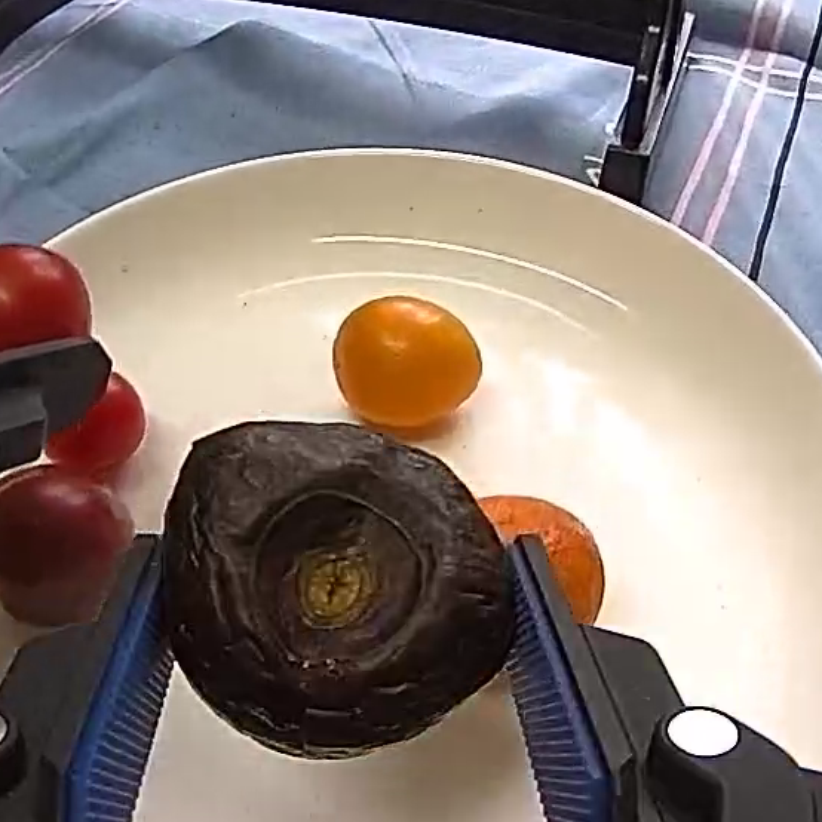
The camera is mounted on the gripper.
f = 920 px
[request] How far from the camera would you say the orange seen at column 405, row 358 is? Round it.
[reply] Approximately 23 cm
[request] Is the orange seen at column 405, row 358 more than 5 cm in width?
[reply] No
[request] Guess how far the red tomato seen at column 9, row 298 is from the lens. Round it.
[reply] Approximately 16 cm
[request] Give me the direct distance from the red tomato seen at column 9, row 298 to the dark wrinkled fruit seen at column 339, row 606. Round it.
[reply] Approximately 9 cm
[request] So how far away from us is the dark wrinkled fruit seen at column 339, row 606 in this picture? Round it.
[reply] Approximately 11 cm
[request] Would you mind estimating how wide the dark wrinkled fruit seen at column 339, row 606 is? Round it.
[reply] Approximately 4 cm
